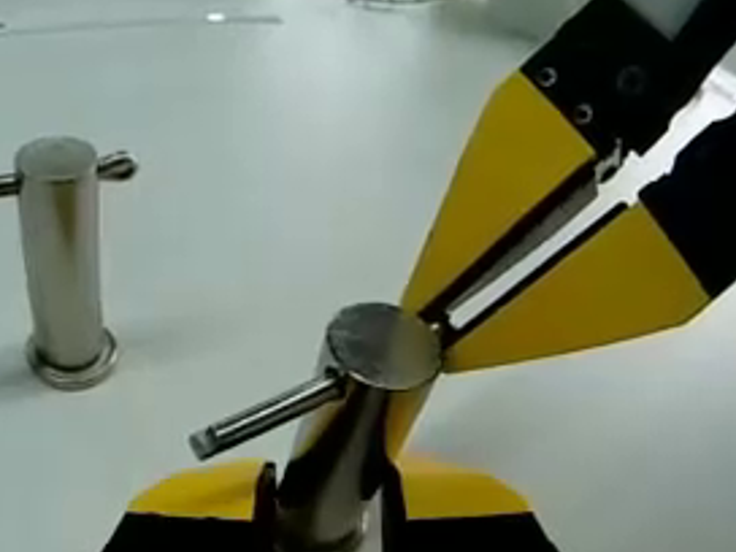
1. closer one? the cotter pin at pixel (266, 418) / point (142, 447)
cotter pin at pixel (266, 418)
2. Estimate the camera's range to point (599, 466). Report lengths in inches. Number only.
6
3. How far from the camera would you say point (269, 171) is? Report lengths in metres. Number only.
0.26
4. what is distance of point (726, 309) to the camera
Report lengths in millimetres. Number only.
266
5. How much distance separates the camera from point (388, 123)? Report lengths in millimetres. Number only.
342
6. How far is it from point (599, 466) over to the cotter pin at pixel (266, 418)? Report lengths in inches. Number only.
5
